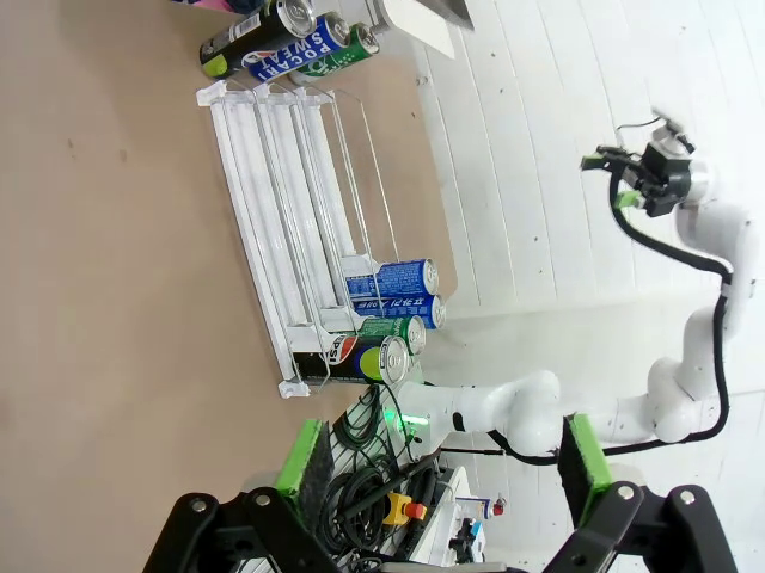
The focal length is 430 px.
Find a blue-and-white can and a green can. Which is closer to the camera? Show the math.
Blue-and-white can: at (410, 277), depth ≈ 58.2 cm
Green can: at (362, 47), depth ≈ 50.5 cm
Depths: 50.5 < 58.2
Closer: green can
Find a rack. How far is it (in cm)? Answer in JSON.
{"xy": [271, 128], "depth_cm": 52.1}
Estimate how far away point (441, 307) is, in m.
0.63
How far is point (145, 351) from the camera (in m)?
0.36
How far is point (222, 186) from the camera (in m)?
0.46
